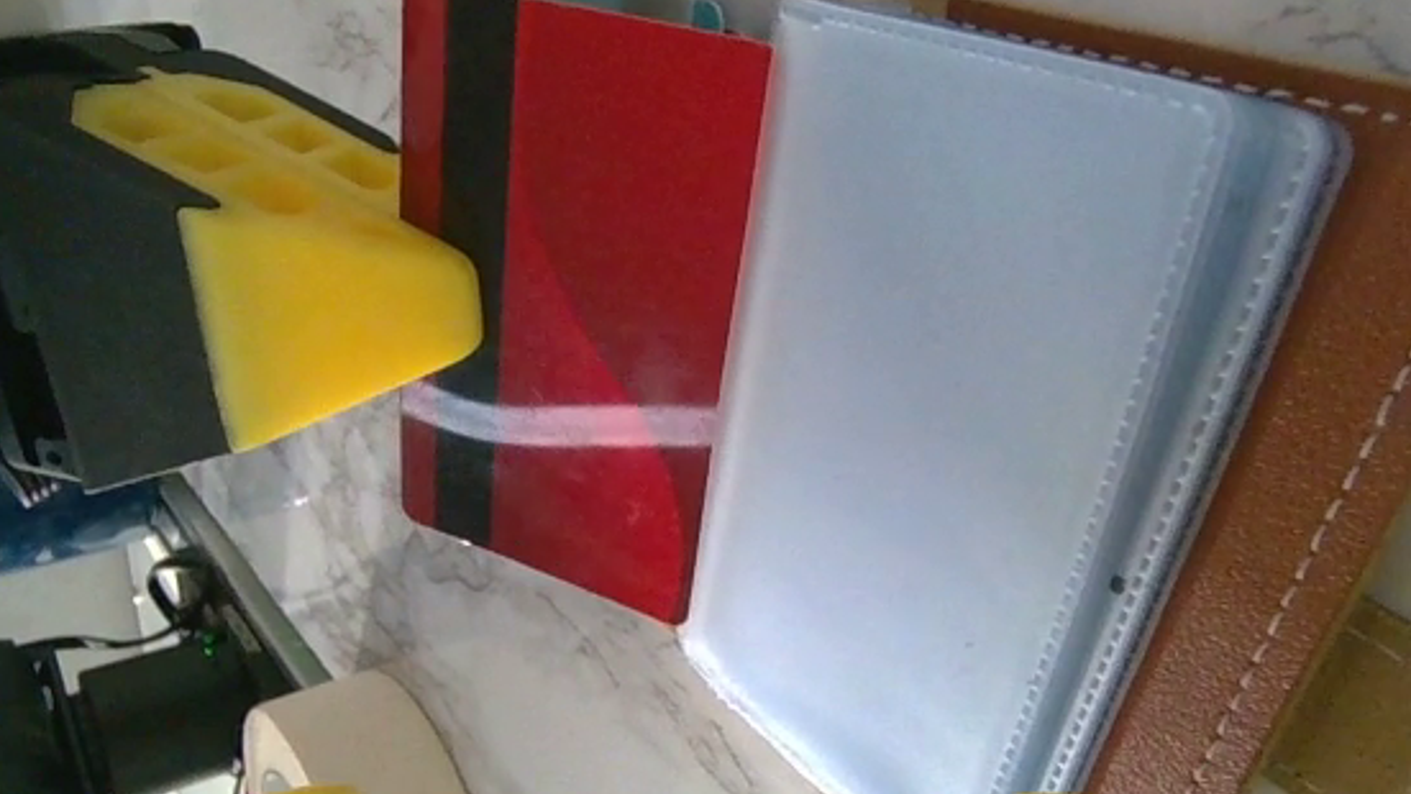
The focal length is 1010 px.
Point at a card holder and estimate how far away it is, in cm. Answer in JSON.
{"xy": [1023, 270], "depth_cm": 9.6}
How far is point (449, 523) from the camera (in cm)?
16.7
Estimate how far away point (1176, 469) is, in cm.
9.3
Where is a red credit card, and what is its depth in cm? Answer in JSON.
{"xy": [580, 142], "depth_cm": 13.0}
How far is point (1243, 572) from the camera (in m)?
0.09
